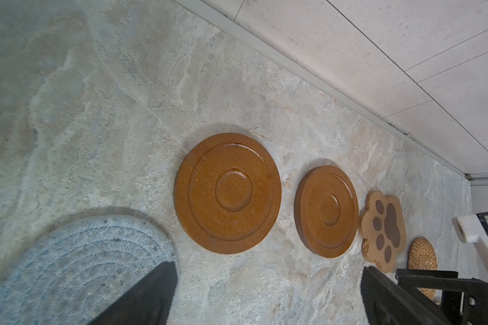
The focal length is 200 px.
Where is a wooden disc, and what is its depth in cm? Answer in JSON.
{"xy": [228, 192], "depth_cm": 20.1}
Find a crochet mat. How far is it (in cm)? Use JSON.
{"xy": [78, 264], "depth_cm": 14.3}
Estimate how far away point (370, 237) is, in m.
0.306
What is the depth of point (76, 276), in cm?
14.2
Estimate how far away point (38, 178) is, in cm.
13.9
